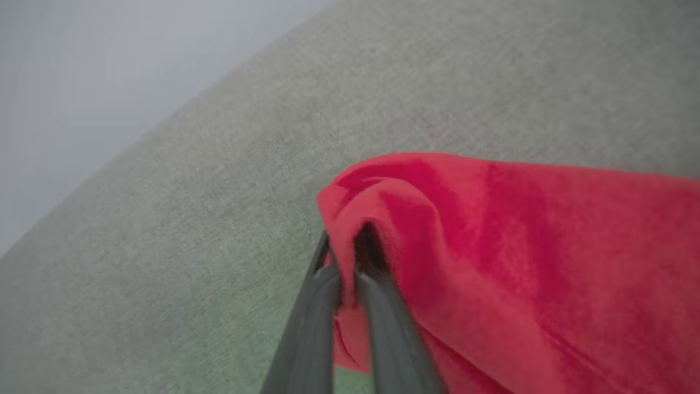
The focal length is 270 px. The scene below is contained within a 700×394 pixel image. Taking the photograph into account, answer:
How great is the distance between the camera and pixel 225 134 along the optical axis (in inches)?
7.21

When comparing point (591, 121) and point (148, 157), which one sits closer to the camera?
point (591, 121)

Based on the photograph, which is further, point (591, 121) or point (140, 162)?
point (140, 162)

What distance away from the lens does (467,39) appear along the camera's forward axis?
165 millimetres

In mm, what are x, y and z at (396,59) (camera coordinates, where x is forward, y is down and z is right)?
(171, -84, 30)

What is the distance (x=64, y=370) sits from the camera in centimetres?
16.0

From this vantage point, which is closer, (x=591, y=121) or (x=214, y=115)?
(x=591, y=121)

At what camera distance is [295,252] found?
14.8 cm

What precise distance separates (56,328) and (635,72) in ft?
1.28

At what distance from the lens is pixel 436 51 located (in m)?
0.17

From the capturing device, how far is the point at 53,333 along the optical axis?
0.557 feet

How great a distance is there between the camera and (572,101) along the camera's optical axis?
5.57 inches

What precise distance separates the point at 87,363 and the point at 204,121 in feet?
0.56

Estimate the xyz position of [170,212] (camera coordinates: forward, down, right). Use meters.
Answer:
(0.175, 0.014, -0.117)

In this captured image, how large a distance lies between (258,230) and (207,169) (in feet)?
0.20

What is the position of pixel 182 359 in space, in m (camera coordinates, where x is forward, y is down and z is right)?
(0.145, 0.093, -0.091)

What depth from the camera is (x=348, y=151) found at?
0.524ft

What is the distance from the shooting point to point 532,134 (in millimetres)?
141

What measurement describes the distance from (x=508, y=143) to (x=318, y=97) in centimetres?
11.6

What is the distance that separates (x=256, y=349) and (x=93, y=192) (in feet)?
0.58

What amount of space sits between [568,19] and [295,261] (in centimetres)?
21.4
